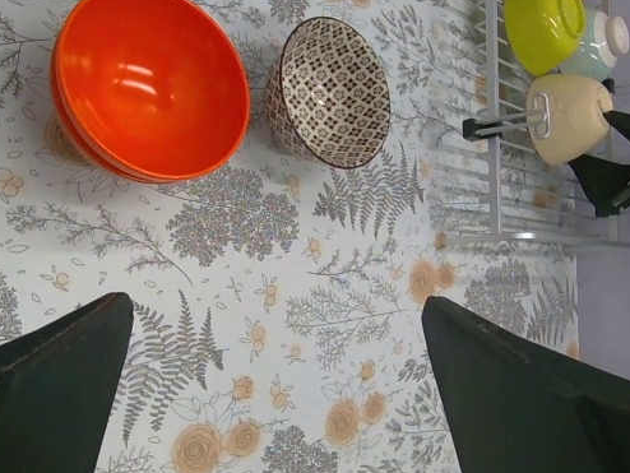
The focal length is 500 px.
1. In terms of distance from the camera, by what margin does the spot at (388, 390) exceed the spot at (148, 208)? Measure in cm. Tell me briefly.
14.9 centimetres farther.
2. Which object has the greater depth, the spot at (33, 347) or the spot at (212, 411)? Tell me briefly.
The spot at (212, 411) is deeper.
3. The spot at (292, 417) is less than 70 centimetres from camera, true? Return a boolean.
True
4. If I'm looking through this camera, how far away is the spot at (225, 249)? Measure in cm. Tell me briefly.
Approximately 38.4 centimetres.
5. The spot at (222, 140) — depth? Measure in cm. Tell me briefly.
Its depth is about 30.3 centimetres.
6. Any idea how far the spot at (388, 390) is from the spot at (148, 208)? Measure in cm. Tell me briefly.
I get 29.6 centimetres.
